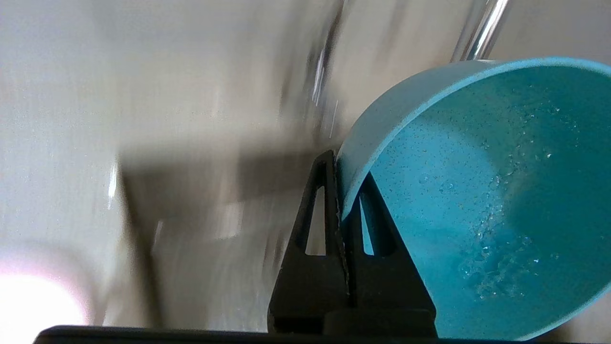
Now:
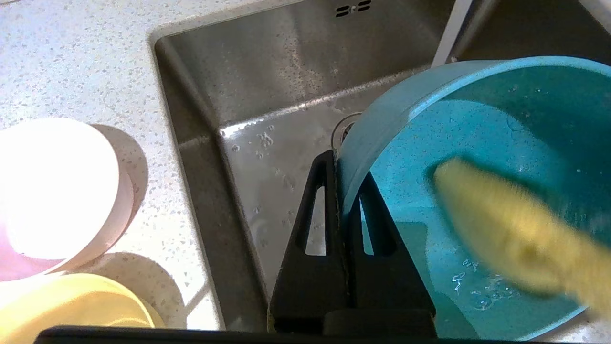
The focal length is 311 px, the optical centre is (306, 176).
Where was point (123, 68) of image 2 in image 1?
[92, 187]
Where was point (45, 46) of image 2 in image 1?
[0, 152]
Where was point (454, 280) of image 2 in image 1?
out of view
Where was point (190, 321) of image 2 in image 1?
out of view
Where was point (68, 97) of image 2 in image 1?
[22, 213]
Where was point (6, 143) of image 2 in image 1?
out of view
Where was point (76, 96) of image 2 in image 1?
[33, 213]
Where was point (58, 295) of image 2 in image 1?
out of view
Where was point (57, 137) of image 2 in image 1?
[21, 272]
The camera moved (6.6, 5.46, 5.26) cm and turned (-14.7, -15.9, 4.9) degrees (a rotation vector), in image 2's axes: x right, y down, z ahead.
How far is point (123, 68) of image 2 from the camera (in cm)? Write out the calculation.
Match in image 1: (92, 187)
Lens distortion: small
Without the rotation = (92, 187) rotated by (14.7, 15.9, -4.9) degrees = (197, 123)
Parallax in x = 197 - 123 = 74 px
Pixels from centre = 197 - 306 = -109 px
Depth = (focal length × move right - pixels from centre × move ahead) / parallax = (311 × 6.6 - (-109) × 5.26) / 74 = (2052.6 - (-573.34)) / 74 = 2625.94 / 74 = 35.5 cm
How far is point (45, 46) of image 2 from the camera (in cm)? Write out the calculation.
Match in image 1: (0, 152)
Lens distortion: small
Without the rotation = (0, 152) rotated by (14.7, 15.9, -4.9) degrees = (125, 100)
Parallax in x = 125 - 45 = 80 px
Pixels from centre = 125 - 306 = -181 px
Depth = (focal length × move right - pixels from centre × move ahead) / parallax = (311 × 6.6 - (-181) × 5.26) / 80 = (2052.6 - (-952.06)) / 80 = 3004.66 / 80 = 37.6 cm
